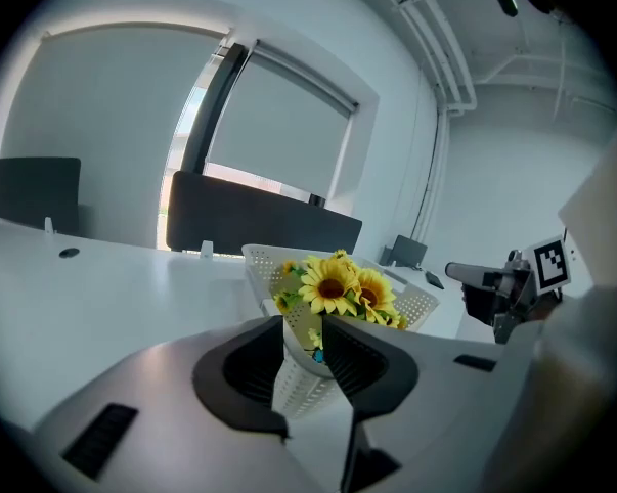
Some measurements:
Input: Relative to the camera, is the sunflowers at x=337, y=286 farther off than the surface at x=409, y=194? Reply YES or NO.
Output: NO.
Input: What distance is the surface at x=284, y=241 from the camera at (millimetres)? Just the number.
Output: 574
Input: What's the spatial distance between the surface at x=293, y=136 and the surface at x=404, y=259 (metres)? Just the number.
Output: 1.212
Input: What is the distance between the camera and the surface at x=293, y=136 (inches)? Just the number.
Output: 27.2
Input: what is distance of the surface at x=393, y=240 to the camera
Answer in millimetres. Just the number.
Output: 1227
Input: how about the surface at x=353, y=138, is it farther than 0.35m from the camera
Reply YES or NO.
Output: YES.
